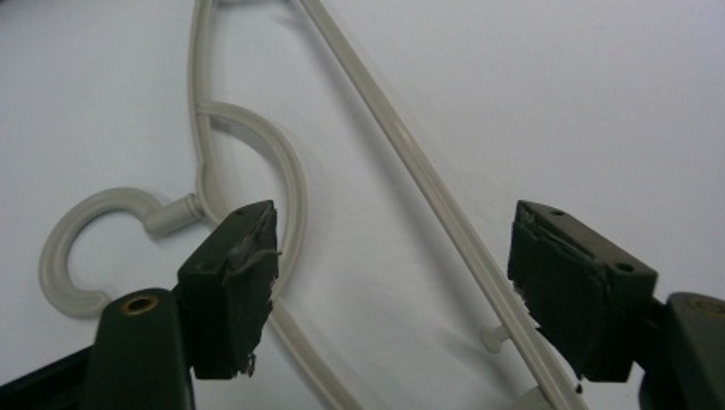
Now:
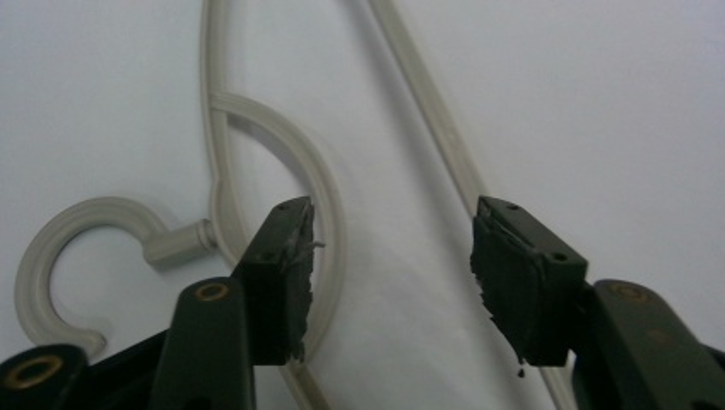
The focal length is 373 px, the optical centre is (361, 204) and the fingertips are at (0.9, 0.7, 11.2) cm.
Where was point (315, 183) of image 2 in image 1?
[285, 168]
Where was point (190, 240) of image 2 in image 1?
[181, 210]
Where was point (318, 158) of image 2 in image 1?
[286, 145]
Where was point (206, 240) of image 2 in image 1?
[194, 209]
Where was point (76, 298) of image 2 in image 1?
[87, 268]
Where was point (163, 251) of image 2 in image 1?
[158, 222]
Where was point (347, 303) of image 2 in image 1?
[313, 252]
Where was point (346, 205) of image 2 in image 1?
[308, 177]
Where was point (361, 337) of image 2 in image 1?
[328, 278]
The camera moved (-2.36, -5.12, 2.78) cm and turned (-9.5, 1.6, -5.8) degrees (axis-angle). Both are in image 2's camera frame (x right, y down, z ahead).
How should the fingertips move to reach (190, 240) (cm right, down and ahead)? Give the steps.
Match in image 1: (181, 210)
Lens distortion: small
With the camera's turn undone = (181, 210) rotated by (9.5, -1.6, 5.8) degrees = (169, 128)
Shift in y = 128 - 240 = -112 px
Pixels from centre = 128 - 204 = -76 px
Depth = (focal length · move down - pixels from centre · move ahead) / shift = (373 · (-5.12) - (-76) · 2.78) / (-112) = (-1909.76 - (-211.28)) / (-112) = -1698.48 / (-112) = 15.2 cm
Right of the camera = (x - centre x) · depth / focal length = (190 - 361) · 15.2 / 373 = -7.0 cm
Down from the camera = (y - centre y) · depth / focal length = (240 - 204) · 15.2 / 373 = 1.5 cm
Offset = (right, down, depth) - fingertips = (-7.0, 1.5, 15.2) - (0.9, 0.7, 11.2) = (-7.9, 0.8, 4.0) cm
Between the fingers? no
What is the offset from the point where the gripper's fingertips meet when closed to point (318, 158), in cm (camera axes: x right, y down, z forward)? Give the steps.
Match in image 1: (286, 145)
Lens distortion: small
With the camera's turn undone = (286, 145) rotated by (9.5, -1.6, 5.8) degrees = (282, 70)
Shift in y = 70 - 158 = -88 px
Pixels from centre = 70 - 204 = -134 px
Depth = (focal length · move down - pixels from centre · move ahead) / shift = (373 · (-5.12) - (-134) · 2.78) / (-88) = (-1909.76 - (-372.52)) / (-88) = -1537.24 / (-88) = 17.5 cm
Right of the camera = (x - centre x) · depth / focal length = (318 - 361) · 17.5 / 373 = -2.0 cm
Down from the camera = (y - centre y) · depth / focal length = (158 - 204) · 17.5 / 373 = -2.2 cm
Offset = (right, down, depth) - fingertips = (-2.0, -2.2, 17.5) - (0.9, 0.7, 11.2) = (-2.9, -2.9, 6.3) cm
Between the fingers? no
